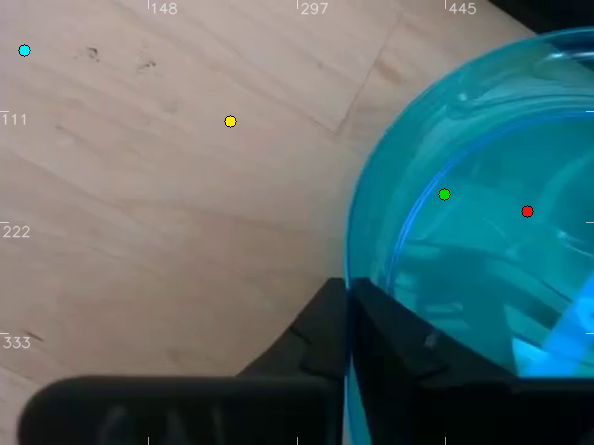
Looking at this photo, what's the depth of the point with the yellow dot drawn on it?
113 millimeters

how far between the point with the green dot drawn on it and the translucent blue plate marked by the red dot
26 millimeters

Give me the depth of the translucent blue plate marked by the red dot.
118 millimeters

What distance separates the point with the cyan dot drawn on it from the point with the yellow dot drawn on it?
57 millimeters

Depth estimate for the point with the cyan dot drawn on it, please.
107 millimeters

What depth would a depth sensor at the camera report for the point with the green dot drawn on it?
118 millimeters

